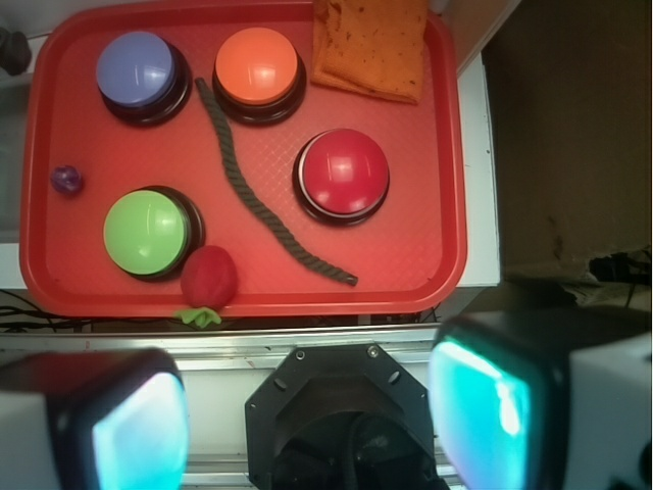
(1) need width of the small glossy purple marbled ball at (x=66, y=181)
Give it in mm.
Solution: 26 millimeters
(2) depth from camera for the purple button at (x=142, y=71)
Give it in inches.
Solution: 10.9 inches
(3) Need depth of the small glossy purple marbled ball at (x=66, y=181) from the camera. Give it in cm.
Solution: 28.4 centimeters
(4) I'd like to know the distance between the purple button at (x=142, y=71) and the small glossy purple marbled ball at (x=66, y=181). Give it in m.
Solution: 0.116 meters
